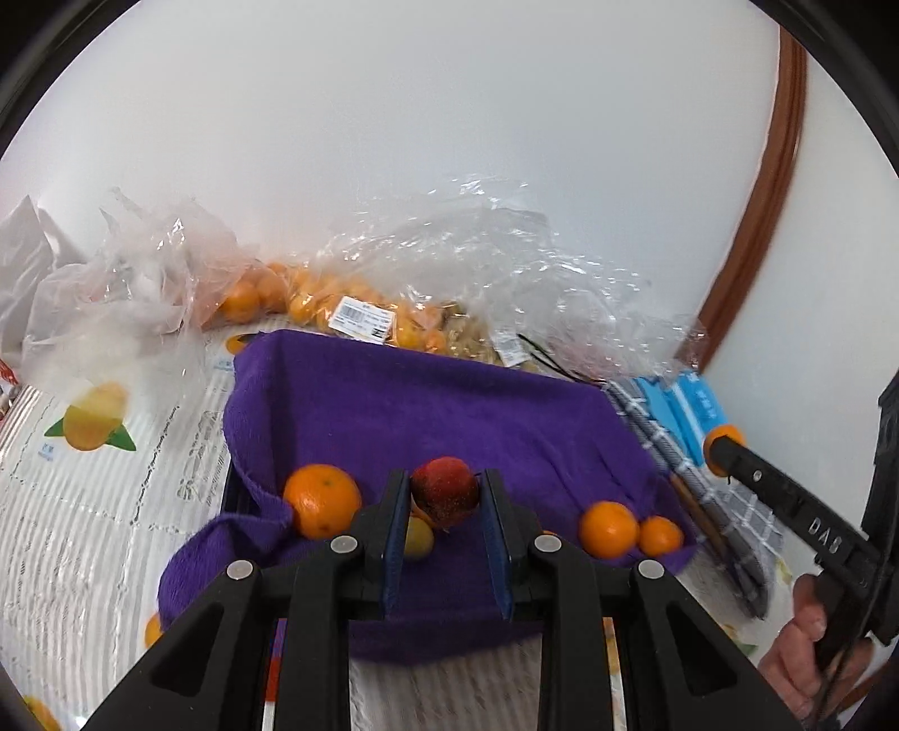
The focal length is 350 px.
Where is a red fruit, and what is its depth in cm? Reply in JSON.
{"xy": [445, 491], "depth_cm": 10.8}
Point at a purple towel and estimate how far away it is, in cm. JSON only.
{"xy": [450, 416], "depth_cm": 28.3}
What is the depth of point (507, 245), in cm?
39.2
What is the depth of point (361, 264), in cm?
34.2
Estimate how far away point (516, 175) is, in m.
0.36
